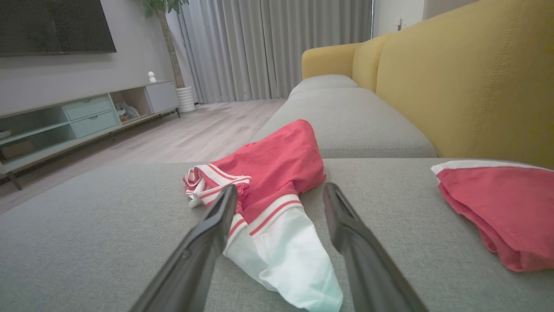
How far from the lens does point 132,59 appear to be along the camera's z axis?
2583mm

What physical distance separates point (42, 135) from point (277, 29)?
3.053m

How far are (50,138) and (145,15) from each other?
211.8 centimetres

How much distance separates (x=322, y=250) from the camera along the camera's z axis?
0.623ft

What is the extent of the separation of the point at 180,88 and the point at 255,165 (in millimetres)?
3279

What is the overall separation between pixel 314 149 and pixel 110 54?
3.049 m

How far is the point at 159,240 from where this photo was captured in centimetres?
25.5

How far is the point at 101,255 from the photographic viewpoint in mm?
245

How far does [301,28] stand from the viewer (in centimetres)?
309.4

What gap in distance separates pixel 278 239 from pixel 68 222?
13.29 inches

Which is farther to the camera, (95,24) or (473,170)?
(95,24)

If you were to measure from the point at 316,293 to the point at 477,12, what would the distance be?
707 millimetres

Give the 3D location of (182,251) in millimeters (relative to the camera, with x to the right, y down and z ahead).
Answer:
(-31, 25, 69)

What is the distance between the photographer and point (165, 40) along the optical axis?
2.869m

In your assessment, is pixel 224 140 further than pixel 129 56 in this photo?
No

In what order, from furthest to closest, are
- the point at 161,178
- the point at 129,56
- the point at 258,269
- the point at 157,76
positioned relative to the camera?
the point at 157,76, the point at 129,56, the point at 161,178, the point at 258,269

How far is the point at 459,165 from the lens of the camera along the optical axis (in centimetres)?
26.4

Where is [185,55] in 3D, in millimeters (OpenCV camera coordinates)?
(-1564, -1998, 3585)

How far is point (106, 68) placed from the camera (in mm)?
2265

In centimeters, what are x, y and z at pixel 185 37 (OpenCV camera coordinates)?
(-150.9, -223.7, 346.1)

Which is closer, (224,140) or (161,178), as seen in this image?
(161,178)

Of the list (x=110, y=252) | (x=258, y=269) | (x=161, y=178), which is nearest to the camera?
(x=258, y=269)

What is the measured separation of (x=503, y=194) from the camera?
21.9 cm
